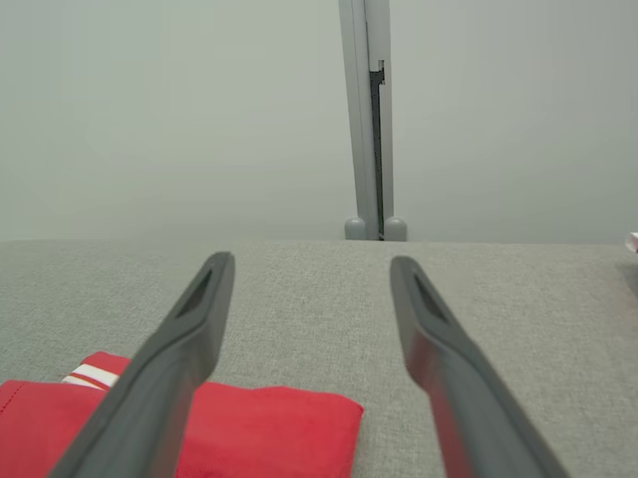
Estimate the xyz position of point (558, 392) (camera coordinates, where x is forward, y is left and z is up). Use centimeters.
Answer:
(23.5, -14.4, -9.2)

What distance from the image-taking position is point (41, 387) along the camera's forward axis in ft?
0.771

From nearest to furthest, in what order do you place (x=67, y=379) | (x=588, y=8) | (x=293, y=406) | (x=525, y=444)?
(x=525, y=444), (x=293, y=406), (x=67, y=379), (x=588, y=8)

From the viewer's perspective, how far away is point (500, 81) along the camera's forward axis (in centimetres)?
56.8

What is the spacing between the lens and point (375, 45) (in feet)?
1.925

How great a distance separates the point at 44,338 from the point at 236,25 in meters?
0.515

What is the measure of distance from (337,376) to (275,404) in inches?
2.24

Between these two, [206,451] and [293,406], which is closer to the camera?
[206,451]

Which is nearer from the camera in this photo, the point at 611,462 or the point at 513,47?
the point at 611,462

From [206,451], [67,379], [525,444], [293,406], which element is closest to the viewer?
[525,444]

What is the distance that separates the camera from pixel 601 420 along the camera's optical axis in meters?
0.217

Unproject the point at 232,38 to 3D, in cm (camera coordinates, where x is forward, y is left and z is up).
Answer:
(62.6, 13.6, 31.8)

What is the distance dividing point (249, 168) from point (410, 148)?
289mm

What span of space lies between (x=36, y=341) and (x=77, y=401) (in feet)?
0.517

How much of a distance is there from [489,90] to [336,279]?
1.318 feet

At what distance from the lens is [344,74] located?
0.615 metres

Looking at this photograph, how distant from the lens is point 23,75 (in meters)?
0.751

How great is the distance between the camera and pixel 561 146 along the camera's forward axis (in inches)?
23.28

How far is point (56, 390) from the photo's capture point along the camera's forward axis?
0.231 meters

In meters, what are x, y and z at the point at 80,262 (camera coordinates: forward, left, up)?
(0.473, 0.288, -0.028)

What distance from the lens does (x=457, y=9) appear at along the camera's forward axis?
1.764ft

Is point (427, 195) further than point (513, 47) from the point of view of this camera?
Yes

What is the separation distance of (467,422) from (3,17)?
3.192ft
